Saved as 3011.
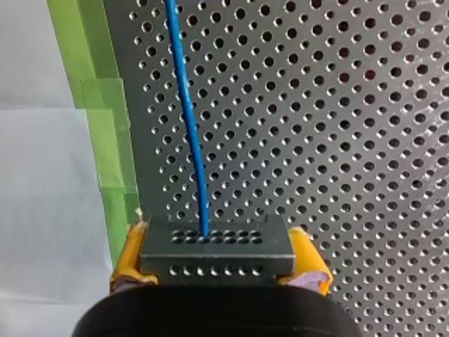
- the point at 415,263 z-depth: 41.6 centimeters
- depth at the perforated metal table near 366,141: 37.9 centimeters
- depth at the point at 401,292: 42.7 centimeters
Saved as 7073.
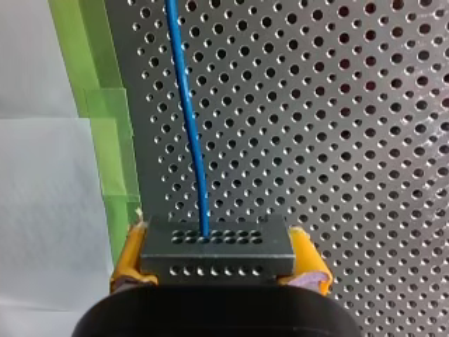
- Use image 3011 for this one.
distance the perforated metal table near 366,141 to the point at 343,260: 12.3 centimeters
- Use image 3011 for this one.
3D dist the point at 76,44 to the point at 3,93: 9.6 centimeters
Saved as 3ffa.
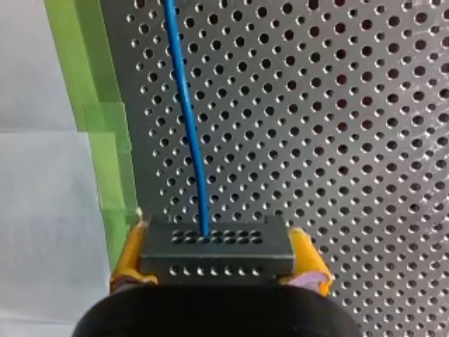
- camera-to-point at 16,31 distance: 38.0 centimeters
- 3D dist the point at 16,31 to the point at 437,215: 41.3 centimeters
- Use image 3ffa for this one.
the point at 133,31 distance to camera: 36.6 centimeters
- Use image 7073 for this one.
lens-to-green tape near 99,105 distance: 39.6 centimeters
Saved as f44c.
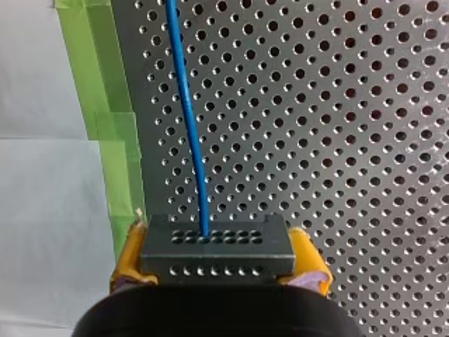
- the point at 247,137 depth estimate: 38.9 centimeters
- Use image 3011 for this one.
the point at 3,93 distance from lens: 40.7 centimeters
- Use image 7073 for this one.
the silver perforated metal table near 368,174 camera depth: 39.0 centimeters
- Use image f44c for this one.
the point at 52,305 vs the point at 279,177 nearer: the point at 279,177
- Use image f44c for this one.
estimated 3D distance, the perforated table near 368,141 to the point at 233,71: 13.1 centimeters
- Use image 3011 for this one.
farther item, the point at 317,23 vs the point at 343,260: the point at 343,260
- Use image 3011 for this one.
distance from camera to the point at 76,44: 37.7 centimeters
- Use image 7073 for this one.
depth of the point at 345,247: 41.5 centimeters
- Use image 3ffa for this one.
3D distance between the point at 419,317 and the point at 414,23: 28.0 centimeters
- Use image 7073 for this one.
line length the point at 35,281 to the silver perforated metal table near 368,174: 39.8 centimeters
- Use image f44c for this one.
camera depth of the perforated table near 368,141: 37.1 centimeters
